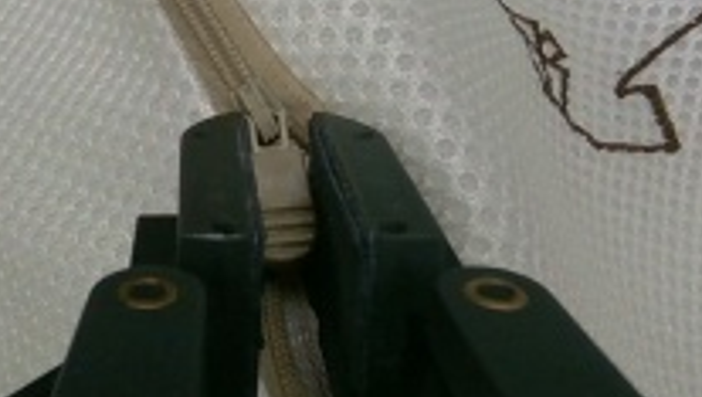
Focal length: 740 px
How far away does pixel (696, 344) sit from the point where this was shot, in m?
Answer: 0.154
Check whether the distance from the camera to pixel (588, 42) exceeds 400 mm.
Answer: no
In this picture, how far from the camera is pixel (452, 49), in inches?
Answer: 4.7
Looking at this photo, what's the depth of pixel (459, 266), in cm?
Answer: 7.9
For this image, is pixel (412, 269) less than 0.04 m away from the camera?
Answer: no
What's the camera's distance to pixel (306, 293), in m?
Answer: 0.095
